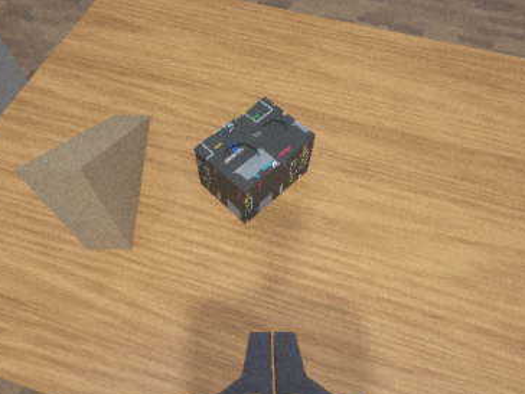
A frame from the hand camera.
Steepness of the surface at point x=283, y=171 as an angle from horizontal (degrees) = 89
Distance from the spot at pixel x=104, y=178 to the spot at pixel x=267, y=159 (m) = 0.14
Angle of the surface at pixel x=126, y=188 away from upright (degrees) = 0
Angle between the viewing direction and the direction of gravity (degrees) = 32
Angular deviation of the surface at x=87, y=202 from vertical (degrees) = 0
